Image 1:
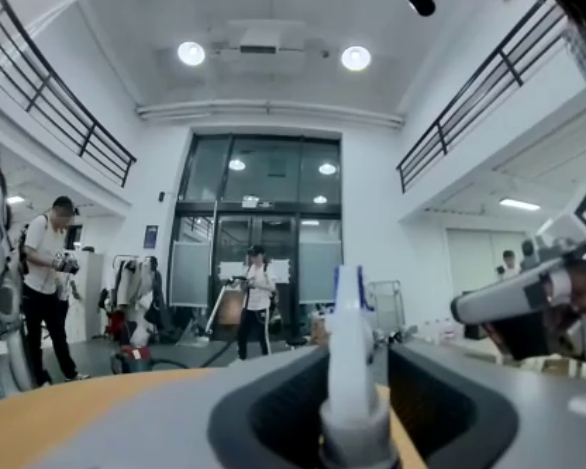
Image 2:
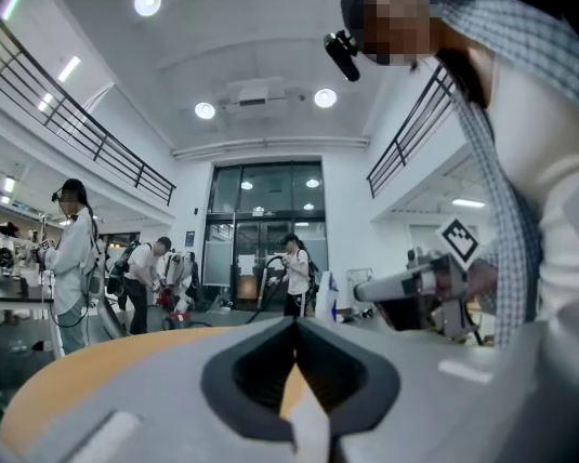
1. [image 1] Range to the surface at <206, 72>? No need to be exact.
343 centimetres
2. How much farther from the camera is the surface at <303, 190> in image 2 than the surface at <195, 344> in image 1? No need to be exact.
120 centimetres
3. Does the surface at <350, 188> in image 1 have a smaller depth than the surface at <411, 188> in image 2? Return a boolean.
false
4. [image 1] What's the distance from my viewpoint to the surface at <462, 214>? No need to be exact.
368 centimetres
